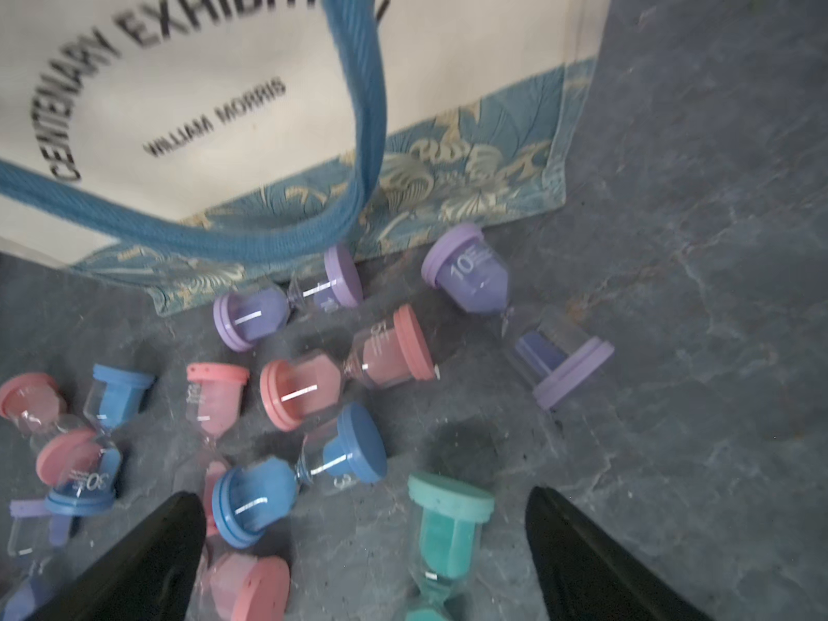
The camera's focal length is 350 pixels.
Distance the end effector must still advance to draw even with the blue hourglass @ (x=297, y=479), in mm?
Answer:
83mm
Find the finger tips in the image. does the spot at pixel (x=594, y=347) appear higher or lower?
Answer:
higher
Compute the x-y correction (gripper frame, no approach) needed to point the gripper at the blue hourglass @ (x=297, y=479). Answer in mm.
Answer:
42mm left, 92mm down
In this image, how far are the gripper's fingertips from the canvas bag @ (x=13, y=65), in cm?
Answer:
18.9cm
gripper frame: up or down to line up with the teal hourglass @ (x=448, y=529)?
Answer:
down
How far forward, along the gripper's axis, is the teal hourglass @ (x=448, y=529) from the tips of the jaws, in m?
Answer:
0.043m
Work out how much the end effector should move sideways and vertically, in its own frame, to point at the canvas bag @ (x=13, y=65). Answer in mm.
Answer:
130mm left, 106mm up
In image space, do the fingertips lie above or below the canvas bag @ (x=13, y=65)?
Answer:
below
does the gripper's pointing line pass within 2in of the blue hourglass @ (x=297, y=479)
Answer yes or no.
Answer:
no
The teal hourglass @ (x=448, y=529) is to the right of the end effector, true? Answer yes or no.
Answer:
yes
